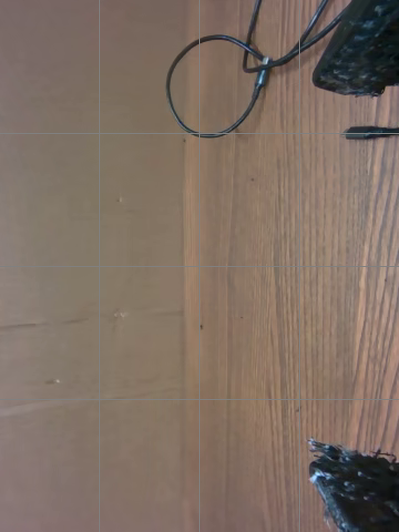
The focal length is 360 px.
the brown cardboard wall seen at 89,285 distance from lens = 58.3 cm
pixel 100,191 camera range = 57.1 cm
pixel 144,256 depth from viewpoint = 61.6 cm
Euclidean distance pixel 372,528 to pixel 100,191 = 56.6 cm
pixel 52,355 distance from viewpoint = 57.4 cm
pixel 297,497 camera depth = 39.4 cm
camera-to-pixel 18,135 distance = 51.3 cm
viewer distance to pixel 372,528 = 6.5 cm
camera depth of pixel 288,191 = 38.3 cm
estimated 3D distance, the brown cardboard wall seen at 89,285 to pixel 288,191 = 35.7 cm
